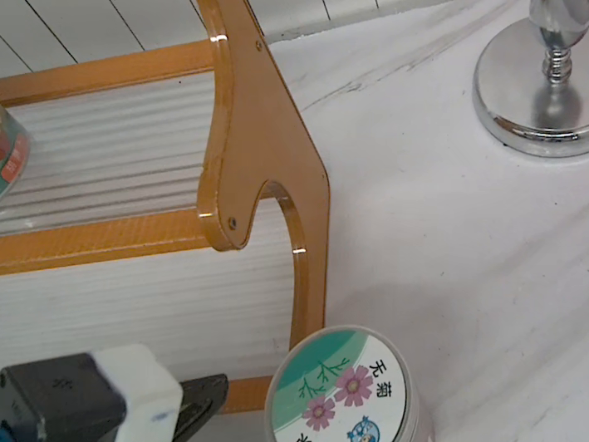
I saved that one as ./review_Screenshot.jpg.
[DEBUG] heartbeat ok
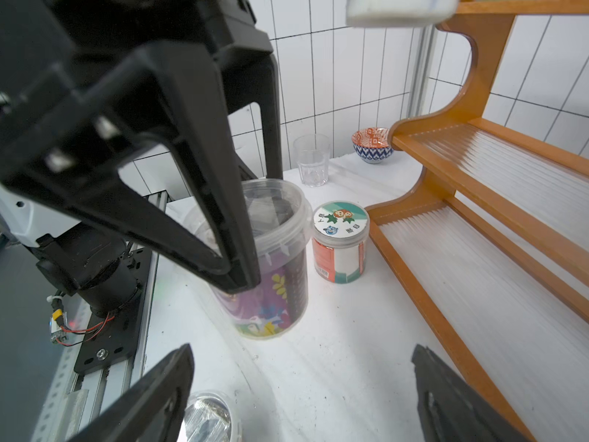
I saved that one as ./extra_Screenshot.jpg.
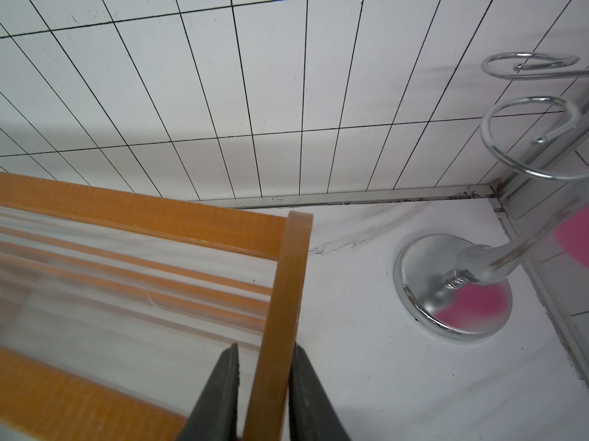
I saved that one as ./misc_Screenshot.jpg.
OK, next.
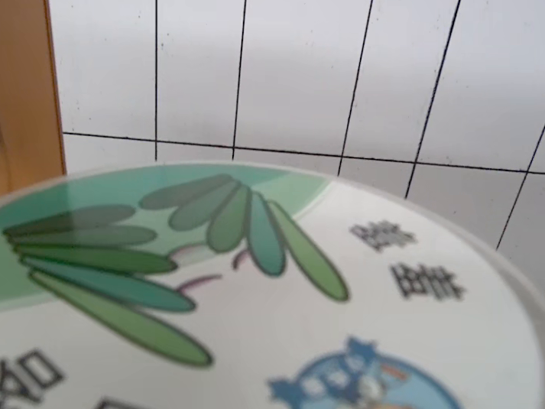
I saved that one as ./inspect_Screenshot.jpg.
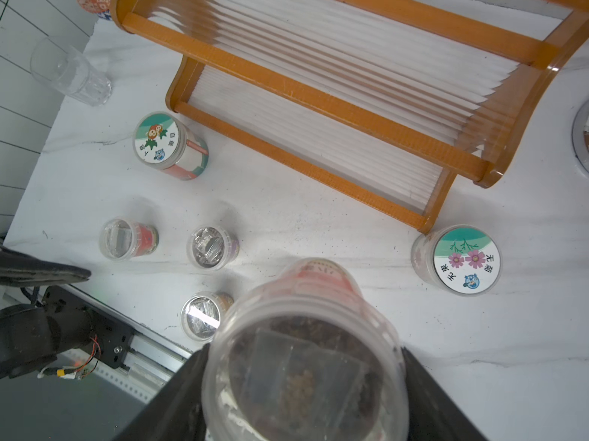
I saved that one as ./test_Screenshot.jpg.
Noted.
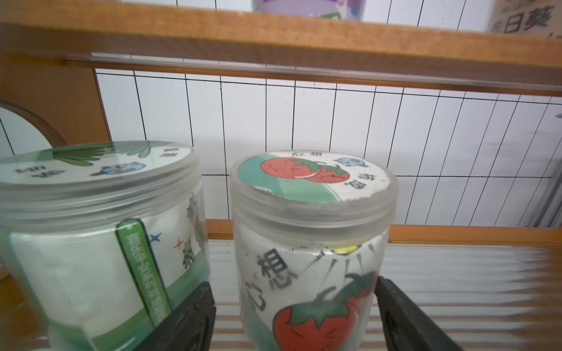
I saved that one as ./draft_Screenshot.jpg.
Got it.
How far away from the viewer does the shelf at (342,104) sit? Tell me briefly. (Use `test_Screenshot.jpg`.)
Around 0.281 metres.

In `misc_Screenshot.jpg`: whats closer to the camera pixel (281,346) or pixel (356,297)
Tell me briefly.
Pixel (281,346), it seems.

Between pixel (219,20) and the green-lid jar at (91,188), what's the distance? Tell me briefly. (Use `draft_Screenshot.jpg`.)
Around 0.072 metres.

